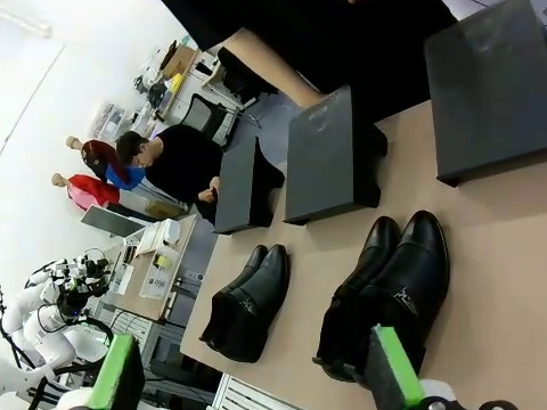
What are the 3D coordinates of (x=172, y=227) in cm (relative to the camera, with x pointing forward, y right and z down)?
(226.4, -56.4, 12.2)

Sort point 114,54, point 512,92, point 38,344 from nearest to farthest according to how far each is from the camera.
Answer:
point 512,92
point 38,344
point 114,54

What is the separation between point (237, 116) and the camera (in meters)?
4.40

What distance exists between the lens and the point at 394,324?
498 mm

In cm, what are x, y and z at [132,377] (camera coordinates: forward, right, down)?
(12.6, -4.7, 5.8)

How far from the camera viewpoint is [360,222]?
766mm

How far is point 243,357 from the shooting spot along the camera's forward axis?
2.659 feet

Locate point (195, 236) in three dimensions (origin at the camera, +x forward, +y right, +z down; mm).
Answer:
(2178, -417, 167)

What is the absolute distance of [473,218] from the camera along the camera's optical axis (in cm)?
54.8

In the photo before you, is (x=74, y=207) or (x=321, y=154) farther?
(x=74, y=207)

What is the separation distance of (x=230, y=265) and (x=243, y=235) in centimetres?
9.5

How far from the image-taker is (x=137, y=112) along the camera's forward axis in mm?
5798

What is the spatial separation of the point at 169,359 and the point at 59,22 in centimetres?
507.0

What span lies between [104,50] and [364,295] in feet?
19.54

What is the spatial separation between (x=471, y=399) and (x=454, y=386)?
0.03 m

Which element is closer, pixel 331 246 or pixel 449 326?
pixel 449 326

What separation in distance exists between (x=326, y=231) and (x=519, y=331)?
0.48m

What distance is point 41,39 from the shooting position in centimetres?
540.7

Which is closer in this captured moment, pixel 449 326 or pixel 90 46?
pixel 449 326

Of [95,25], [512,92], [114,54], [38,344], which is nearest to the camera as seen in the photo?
[512,92]

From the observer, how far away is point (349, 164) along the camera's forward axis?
741 millimetres

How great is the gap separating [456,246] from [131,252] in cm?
280.6

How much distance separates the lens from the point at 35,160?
4.99 metres
